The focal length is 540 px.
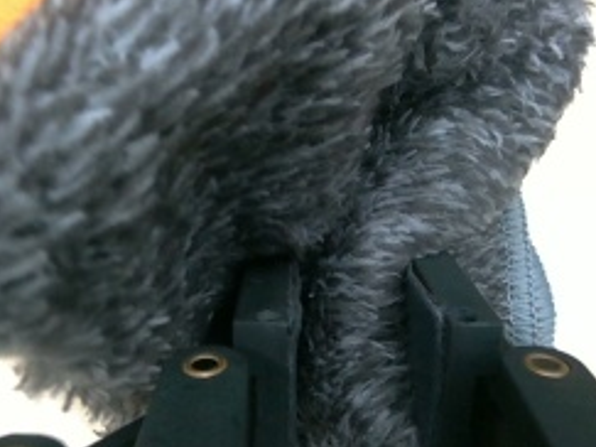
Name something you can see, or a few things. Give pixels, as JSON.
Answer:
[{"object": "grey fur", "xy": [271, 136]}]

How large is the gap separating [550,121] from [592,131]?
0.094 m

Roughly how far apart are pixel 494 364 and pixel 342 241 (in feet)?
0.111

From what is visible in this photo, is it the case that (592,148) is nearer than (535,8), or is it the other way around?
(535,8)

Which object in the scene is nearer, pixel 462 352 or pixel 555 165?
pixel 462 352

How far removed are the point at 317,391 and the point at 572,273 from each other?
10.8 centimetres

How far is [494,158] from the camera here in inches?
3.79

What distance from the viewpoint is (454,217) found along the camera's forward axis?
3.79 inches

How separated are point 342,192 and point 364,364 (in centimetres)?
3.0

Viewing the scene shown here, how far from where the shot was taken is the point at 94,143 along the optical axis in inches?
2.70

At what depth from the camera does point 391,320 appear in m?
0.092

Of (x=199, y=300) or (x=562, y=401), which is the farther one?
(x=199, y=300)

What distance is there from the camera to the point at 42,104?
0.067 metres

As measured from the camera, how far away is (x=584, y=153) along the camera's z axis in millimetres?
173

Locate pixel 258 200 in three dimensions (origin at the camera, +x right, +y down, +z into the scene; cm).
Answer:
(-0.7, -0.4, 9.1)

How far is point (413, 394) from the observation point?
8.7cm

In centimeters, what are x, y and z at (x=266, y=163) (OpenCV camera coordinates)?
(-0.5, -1.0, 8.7)

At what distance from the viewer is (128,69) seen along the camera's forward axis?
0.222 feet
